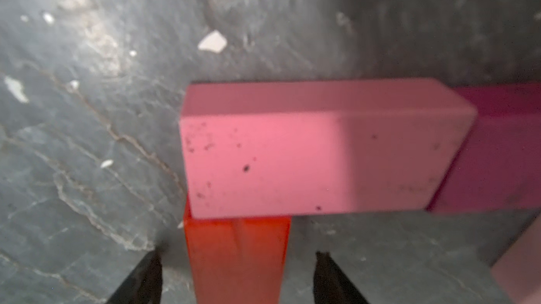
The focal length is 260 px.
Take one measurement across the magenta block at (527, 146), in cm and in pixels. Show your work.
True size ≈ 3.1 cm
Opposite edges: (523, 84), (531, 207)
Apparent size = sqrt((531 - 523)^2 + (207 - 84)^2) = 123 px
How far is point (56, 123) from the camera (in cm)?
6.7
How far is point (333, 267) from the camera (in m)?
0.08
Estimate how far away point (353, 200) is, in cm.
6.4
